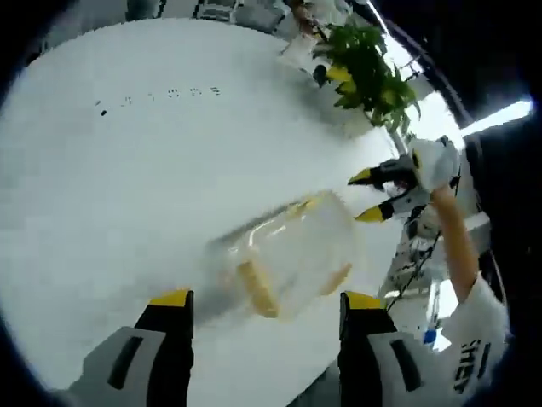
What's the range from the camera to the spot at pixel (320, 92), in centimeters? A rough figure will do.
The camera sees the spot at pixel (320, 92) at a depth of 50 cm.
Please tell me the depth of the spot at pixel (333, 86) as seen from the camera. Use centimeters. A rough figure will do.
The camera sees the spot at pixel (333, 86) at a depth of 43 cm.
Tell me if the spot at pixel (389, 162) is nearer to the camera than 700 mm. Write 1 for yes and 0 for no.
1
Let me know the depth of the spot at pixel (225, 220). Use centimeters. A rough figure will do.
From where the picture was taken, the spot at pixel (225, 220) is about 23 cm away.
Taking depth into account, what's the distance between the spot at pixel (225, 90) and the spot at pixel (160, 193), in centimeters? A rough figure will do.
The Euclidean distance from the spot at pixel (225, 90) to the spot at pixel (160, 193) measures 25 cm.
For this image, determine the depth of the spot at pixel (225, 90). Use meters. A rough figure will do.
From where the picture was taken, the spot at pixel (225, 90) is about 0.30 m away.
